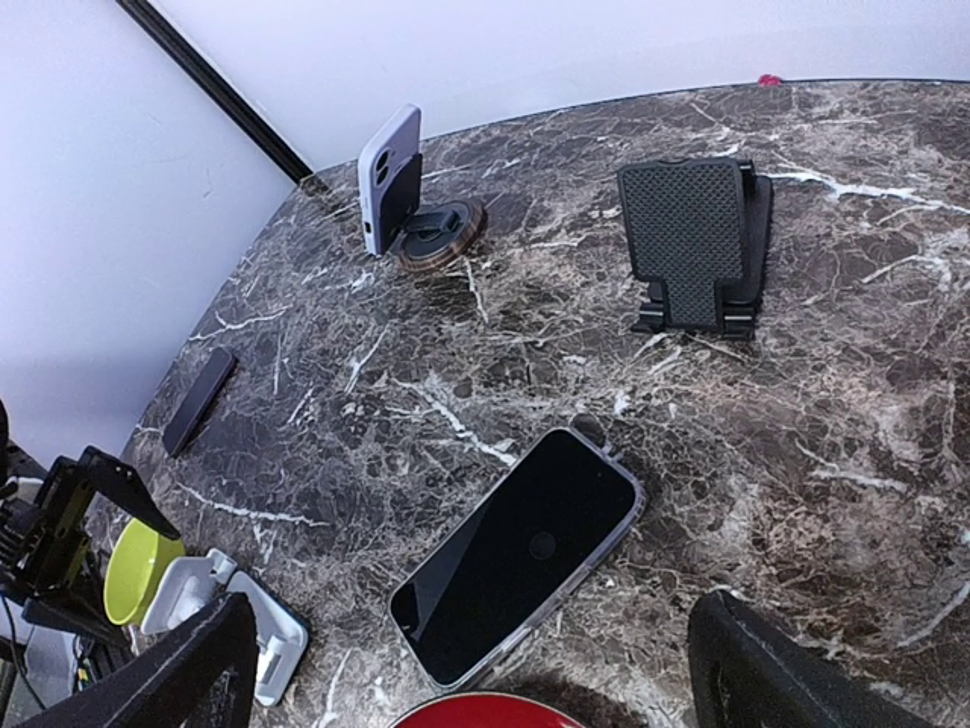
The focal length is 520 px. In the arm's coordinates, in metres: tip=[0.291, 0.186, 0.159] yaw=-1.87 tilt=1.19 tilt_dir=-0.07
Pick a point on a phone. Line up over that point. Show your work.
Phone: pixel (564, 507)
Where the gripper would land: (646, 668)
Gap right in the image ≈ -0.030 m
Gap up in the image ≈ 0.086 m
Image right, in the arm's axes = (cos(yaw), sin(yaw)) = (cos(-1.87), sin(-1.87)) = (-0.295, -0.956)
Image up, in the arm's axes = (-sin(yaw), cos(yaw)) = (0.956, -0.295)
Move = gap right · image right + gap up · image up = -0.030 · (-0.295, -0.956) + 0.086 · (0.956, -0.295) = (0.091, 0.003) m
Goal = tip + move = (0.291, 0.186) + (0.091, 0.003) = (0.382, 0.189) m
Distance to move = √(0.091² + 0.003²) = 0.091 m
Lined up before moving (within 0.02 m)? 0.091 ≥ 0.02, so no
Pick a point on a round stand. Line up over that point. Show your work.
Round stand: pixel (426, 249)
Where the gripper would land: (646, 668)
Gap right in the image ≈ -0.129 m
Gap up in the image ≈ 0.351 m
Image right, in the arm's axes = (cos(yaw), sin(yaw)) = (cos(-1.87), sin(-1.87)) = (-0.295, -0.956)
Image up, in the arm's axes = (-sin(yaw), cos(yaw)) = (0.956, -0.295)
Move = gap right · image right + gap up · image up = -0.129 · (-0.295, -0.956) + 0.351 · (0.956, -0.295) = (0.374, 0.020) m
Goal = tip + move = (0.291, 0.186) + (0.374, 0.020) = (0.665, 0.206) m
Distance to move = √(0.374² + 0.020²) = 0.375 m
Lined up before moving (within 0.02 m)? 0.375 ≥ 0.02, so no
